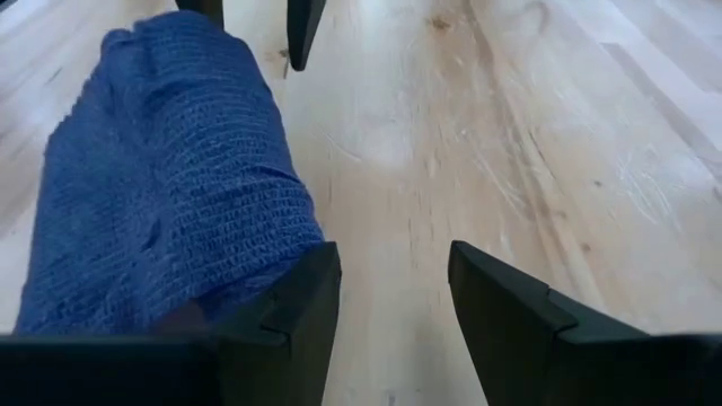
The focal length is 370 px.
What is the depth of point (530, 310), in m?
0.065
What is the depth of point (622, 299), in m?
0.134
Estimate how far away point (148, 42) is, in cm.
12.0
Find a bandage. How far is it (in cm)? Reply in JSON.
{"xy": [169, 192], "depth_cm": 9.8}
